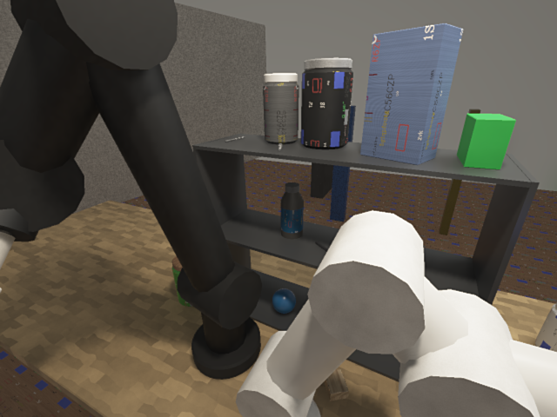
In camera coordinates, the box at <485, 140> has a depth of 35.1 cm.
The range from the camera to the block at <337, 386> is 48.5 cm.
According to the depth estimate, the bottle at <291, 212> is 56.6 cm from the camera.
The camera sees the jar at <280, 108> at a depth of 50.1 cm.
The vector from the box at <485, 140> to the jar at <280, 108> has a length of 31.5 cm.
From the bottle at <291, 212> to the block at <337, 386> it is 32.5 cm.
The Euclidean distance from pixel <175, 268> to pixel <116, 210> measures 78.6 cm.
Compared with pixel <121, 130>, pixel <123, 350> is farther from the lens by 28.0 cm.
